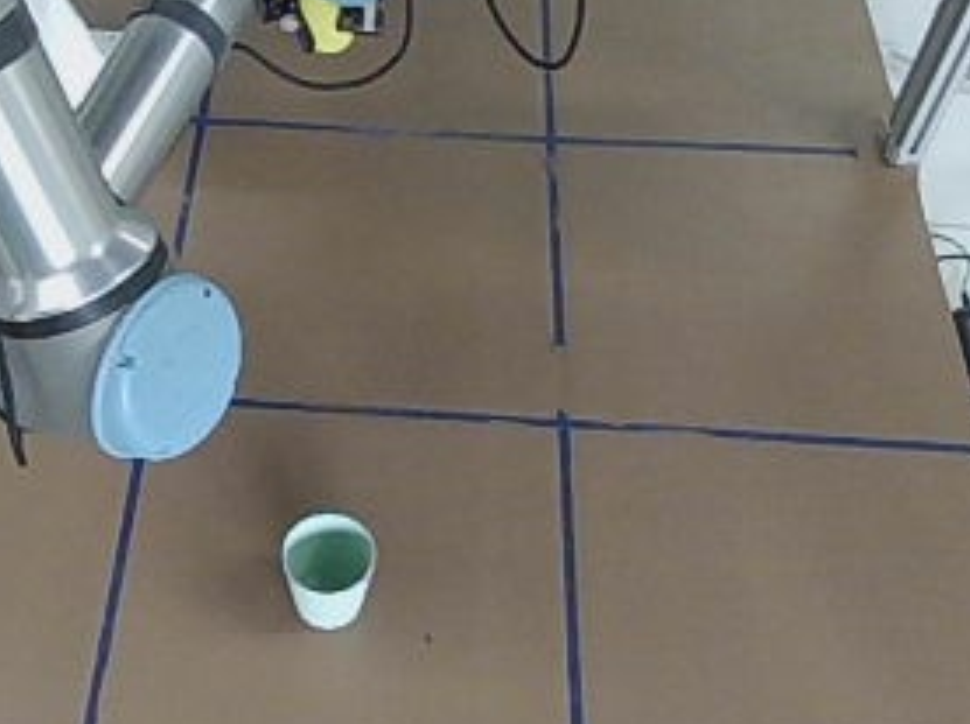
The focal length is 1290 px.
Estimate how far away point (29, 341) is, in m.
0.768
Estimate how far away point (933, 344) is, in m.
1.296
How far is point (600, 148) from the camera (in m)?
1.458
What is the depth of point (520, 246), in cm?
136.6
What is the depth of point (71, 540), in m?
1.161
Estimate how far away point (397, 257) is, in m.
1.358
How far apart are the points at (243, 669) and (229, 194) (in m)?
0.565
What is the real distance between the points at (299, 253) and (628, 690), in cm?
57.0
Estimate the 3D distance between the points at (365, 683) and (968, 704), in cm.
49.9
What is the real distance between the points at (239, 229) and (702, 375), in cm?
50.1
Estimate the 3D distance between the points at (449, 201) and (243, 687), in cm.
60.4
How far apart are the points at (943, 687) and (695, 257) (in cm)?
50.7
